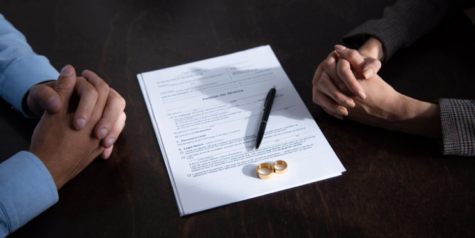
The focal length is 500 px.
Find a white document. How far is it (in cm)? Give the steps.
Position in the image: (229, 130)
Edge pixels: (145, 99), (344, 168)
Size in pixels = sqrt((344 - 145)**2 + (168 - 99)**2) = 211 px
Real size ~ 28.1 cm
Depth = focal length * real size / size in pixels = 500 * 28.1 / 211 = 66.6 cm
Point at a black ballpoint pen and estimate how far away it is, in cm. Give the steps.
Position in the image: (265, 116)
Edge pixels: (256, 150), (274, 86)
Size in pixels = sqrt((274 - 256)**2 + (150 - 86)**2) = 66 px
Real size ~ 9.1 cm
Depth = focal length * real size / size in pixels = 500 * 9.1 / 66 = 68.9 cm
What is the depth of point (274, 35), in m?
0.83
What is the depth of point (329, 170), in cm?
60.8
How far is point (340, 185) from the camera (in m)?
0.59
